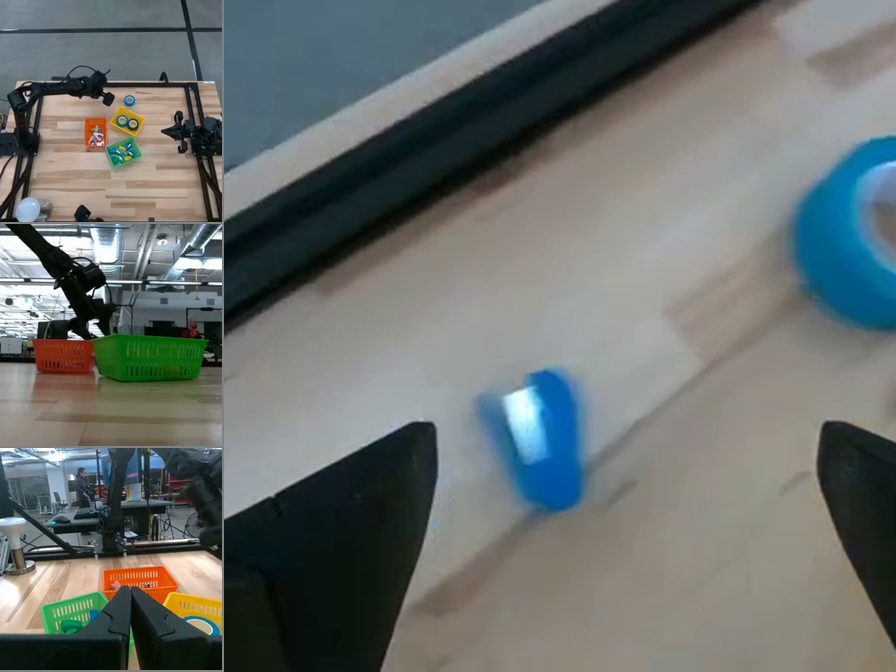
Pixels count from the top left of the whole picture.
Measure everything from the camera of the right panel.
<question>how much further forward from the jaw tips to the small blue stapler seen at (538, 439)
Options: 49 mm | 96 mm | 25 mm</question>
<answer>49 mm</answer>
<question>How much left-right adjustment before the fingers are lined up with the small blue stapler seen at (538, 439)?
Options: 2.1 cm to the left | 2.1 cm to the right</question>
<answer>2.1 cm to the left</answer>
